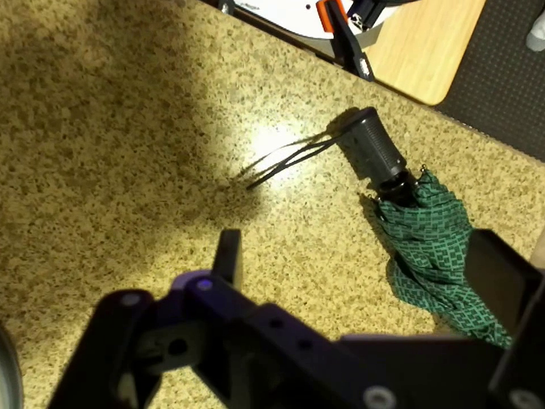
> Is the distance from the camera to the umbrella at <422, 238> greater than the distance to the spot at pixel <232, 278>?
Yep
